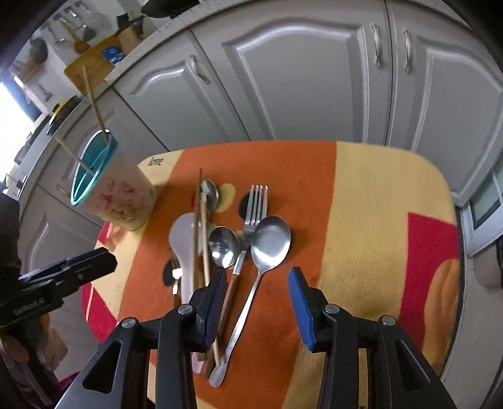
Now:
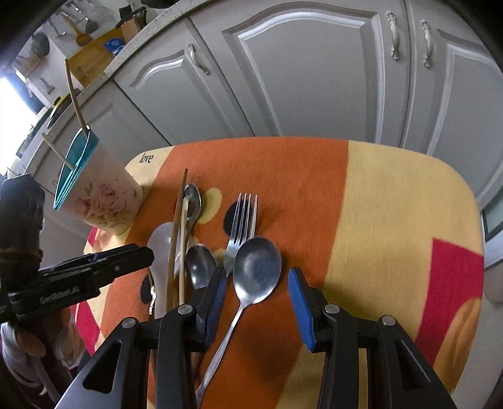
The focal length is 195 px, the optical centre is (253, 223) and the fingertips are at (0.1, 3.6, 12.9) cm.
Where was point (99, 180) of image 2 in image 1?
[120, 178]
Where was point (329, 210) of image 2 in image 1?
[323, 197]
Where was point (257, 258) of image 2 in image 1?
[270, 232]
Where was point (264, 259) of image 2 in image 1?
[276, 234]
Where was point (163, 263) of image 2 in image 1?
[188, 246]
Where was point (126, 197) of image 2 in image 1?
[143, 194]
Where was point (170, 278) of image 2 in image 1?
[195, 258]
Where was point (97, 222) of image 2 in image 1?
[116, 218]
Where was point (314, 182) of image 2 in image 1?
[310, 176]
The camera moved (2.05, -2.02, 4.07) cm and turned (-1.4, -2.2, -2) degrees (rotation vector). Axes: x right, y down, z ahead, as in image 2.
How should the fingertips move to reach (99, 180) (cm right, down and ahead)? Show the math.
Same point in image 1: (120, 178)
Lens distortion: too large to triangulate
Estimated depth: about 18.0 cm
Right of the camera: about -19.0 cm
Down from the camera: about -5.3 cm
From the fingertips = (right, down, depth) - fingertips = (-19.0, -5.3, 18.0) - (0.1, 3.6, 12.9) = (-19.1, -8.9, 5.1) cm
If I closed now, would that point be between the fingertips? no
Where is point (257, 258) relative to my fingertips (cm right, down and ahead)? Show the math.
Same point in image 1: (270, 232)
Lens distortion: small
Corrected for the turn = (270, 232) rotated by (1.4, 2.2, 2) degrees = (277, 228)
Shift in y = 228 - 258 = -30 px
Pixels from centre = 228 - 223 = 5 px
Depth = (focal length * move down - pixels from centre * move ahead) / shift = (195 * (-2.02) - 5 * 4.07) / (-30) = (-393.9 - 20.35) / (-30) = -414.25 / (-30) = 13.8 cm
Right of the camera = (x - centre x) * depth / focal length = (257 - 253) * 13.8 / 195 = 0.3 cm
Down from the camera = (y - centre y) * depth / focal length = (258 - 223) * 13.8 / 195 = 2.5 cm
From the fingertips = (right, down, depth) - fingertips = (0.3, 2.5, 13.8) - (0.1, 3.6, 12.9) = (0.2, -1.1, 0.9) cm
If I closed now, would that point be between the fingertips? maybe
